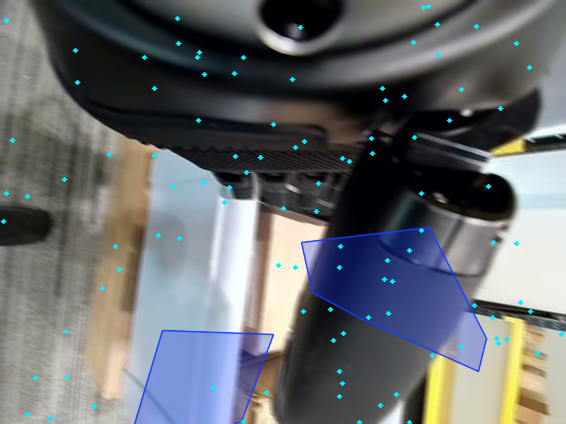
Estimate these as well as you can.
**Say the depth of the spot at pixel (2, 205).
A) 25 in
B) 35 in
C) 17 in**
C

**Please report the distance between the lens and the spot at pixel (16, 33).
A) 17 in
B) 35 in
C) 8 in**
A

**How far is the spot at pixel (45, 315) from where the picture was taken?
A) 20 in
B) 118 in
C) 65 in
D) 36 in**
A

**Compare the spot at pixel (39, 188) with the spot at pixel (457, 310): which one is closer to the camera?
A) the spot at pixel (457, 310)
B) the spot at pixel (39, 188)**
A

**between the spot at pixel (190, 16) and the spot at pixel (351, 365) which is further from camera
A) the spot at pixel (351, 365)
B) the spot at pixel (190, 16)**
A

